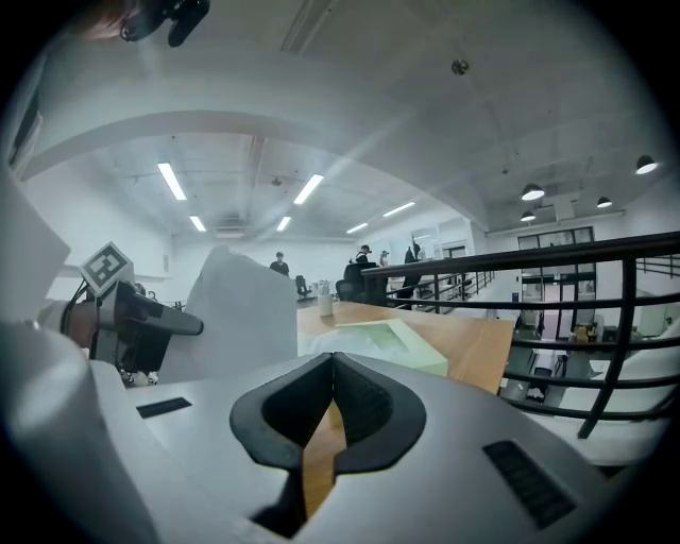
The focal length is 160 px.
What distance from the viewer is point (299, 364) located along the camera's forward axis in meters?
0.089

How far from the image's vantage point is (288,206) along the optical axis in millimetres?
4606

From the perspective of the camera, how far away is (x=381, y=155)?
1.466 metres

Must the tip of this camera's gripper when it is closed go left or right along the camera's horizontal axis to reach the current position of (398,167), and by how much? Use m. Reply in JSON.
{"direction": "right", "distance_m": 0.747}

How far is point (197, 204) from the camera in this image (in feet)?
11.013

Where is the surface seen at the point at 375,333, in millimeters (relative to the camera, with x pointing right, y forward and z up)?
(133, 531, -210)

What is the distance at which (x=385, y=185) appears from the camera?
4101 millimetres

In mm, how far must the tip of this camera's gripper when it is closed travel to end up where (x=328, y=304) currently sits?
870

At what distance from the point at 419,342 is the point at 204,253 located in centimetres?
620.2

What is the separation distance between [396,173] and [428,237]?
410.8cm

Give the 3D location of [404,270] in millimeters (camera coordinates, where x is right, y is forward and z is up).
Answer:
(424, 975, 14)

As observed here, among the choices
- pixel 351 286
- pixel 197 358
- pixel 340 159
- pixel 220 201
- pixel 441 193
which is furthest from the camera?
pixel 220 201

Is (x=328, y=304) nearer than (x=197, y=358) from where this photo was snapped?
No

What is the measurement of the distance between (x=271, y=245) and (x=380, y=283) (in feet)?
16.510

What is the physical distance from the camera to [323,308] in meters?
0.959

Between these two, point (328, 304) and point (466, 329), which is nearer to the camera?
point (466, 329)

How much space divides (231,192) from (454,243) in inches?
266.76

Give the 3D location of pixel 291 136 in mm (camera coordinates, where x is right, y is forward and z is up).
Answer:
(-378, 1075, 1131)

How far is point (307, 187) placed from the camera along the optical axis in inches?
115.04

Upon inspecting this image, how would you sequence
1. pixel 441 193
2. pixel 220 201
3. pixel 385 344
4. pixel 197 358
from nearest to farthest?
1. pixel 197 358
2. pixel 385 344
3. pixel 441 193
4. pixel 220 201

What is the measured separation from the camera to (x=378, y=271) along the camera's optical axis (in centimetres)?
117.7

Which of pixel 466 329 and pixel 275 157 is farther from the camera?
pixel 275 157

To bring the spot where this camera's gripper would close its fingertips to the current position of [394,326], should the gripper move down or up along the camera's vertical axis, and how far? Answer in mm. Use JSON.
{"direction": "down", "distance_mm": 122}

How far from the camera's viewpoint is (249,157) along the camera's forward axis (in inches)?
97.97

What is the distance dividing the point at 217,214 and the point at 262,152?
2838mm

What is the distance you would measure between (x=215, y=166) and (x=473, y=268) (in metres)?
4.129

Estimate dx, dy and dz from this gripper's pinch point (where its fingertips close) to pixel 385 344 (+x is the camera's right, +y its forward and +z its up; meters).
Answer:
(0.152, 0.347, -0.166)
